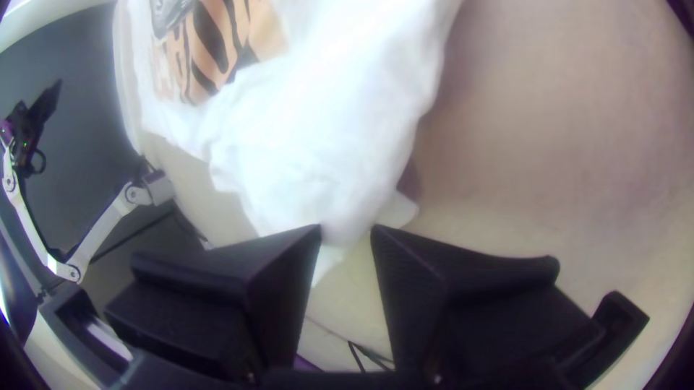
Operator: Quick one: the spot at pixel [412, 192] nearer the lens than the spot at pixel [162, 135]? Write 1 for yes and 0 for no.
Robot: 1
Operator: How far from the camera would you say the spot at pixel [193, 193] is in centimetres?
Robot: 36.4 centimetres.
Operator: How far into the scene is the spot at pixel [463, 104], counting from the camera in centimetres?
Robot: 10.0 centimetres.
Operator: If you stretched a string from the spot at pixel [463, 222] straight to the spot at pixel [193, 193], how long would it be in centimetres?
Robot: 40.6 centimetres.
Operator: what is distance between the spot at pixel [387, 178] and the spot at pixel [162, 135]
Use centimetres.
Robot: 43.8 centimetres.
Operator: Say whether the spot at pixel [387, 178] sits closer to the lens than the spot at pixel [178, 76] does. Write 1 for yes and 0 for no.
Robot: 1
Operator: dist the spot at pixel [178, 76] to the spot at pixel [463, 104] in centimetres?
Robot: 30.6 centimetres.
